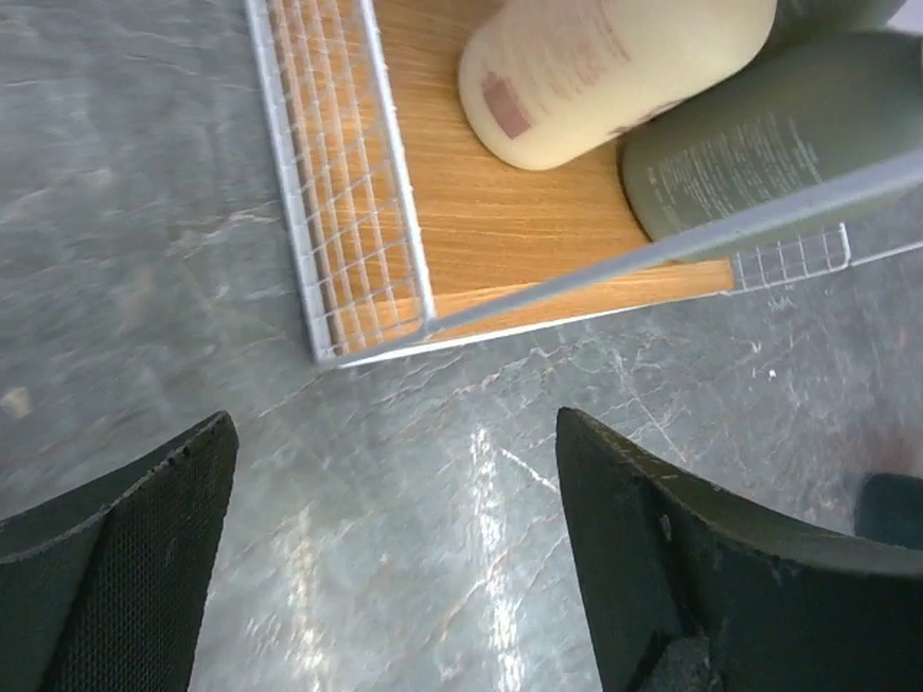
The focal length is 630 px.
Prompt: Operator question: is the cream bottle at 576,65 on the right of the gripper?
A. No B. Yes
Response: B

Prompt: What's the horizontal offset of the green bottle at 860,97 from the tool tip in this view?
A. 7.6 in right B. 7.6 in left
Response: A

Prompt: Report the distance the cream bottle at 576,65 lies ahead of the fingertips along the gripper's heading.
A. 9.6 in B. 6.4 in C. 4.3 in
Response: B

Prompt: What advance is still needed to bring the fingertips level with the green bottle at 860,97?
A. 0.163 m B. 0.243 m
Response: A

